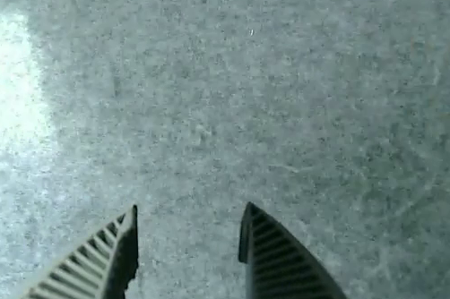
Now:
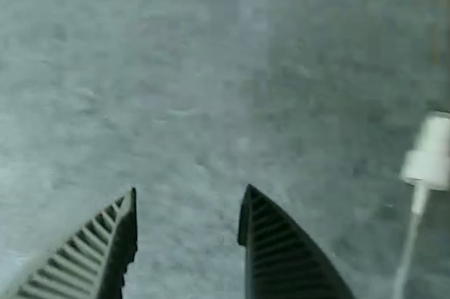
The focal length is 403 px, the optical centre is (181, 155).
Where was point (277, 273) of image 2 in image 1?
on the gripper
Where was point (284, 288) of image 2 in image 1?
on the gripper
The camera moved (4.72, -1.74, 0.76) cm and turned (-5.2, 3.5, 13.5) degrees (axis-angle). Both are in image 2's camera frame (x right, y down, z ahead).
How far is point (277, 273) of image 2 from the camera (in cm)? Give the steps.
Same point in image 1: it moves with the camera, so can't triangulate
Depth by eye ≈ 9.3 cm
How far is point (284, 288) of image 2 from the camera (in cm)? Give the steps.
Same point in image 1: it moves with the camera, so can't triangulate
Depth by eye ≈ 8.8 cm
